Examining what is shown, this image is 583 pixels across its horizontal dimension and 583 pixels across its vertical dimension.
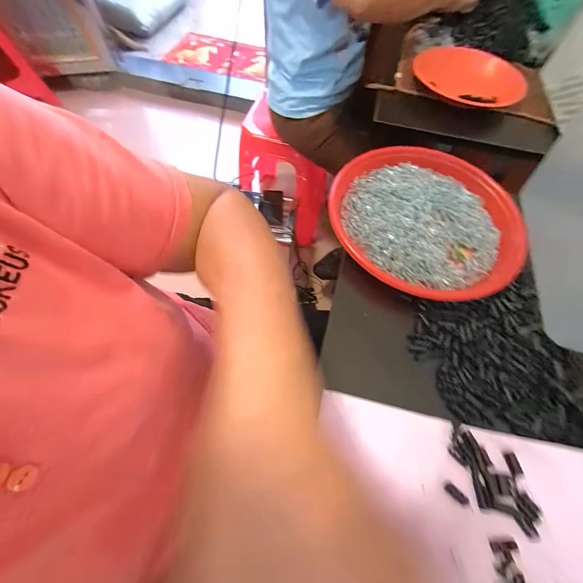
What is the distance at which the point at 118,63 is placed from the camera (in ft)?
5.617

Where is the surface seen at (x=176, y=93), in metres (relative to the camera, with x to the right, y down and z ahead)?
(-0.726, -1.254, 1.694)

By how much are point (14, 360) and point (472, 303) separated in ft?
1.255

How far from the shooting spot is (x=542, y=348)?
0.279 m

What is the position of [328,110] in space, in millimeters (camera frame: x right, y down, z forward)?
(104, -505, 747)

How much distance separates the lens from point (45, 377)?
14.8 cm

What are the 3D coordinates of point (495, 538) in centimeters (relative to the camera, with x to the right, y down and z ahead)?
(16.4, 19.9, 21.5)

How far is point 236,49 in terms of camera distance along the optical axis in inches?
79.68

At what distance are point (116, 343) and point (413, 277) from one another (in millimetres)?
297

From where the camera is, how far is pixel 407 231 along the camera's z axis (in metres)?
0.329

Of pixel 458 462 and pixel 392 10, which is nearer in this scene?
pixel 458 462

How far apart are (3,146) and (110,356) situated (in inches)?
4.94

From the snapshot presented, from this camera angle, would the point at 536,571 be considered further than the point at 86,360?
Yes

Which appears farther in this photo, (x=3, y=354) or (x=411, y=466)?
(x=411, y=466)

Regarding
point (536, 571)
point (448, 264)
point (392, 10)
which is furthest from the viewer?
point (392, 10)

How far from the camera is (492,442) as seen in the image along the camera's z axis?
0.800 ft

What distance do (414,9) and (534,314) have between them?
2.040ft

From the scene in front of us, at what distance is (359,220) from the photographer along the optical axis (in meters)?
0.345

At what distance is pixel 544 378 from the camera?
0.266 m

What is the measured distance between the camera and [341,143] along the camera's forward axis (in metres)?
0.754

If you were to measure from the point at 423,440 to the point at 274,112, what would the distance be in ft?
2.900

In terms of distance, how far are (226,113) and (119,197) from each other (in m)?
1.889

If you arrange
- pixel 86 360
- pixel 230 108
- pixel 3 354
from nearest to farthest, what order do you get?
pixel 3 354 < pixel 86 360 < pixel 230 108
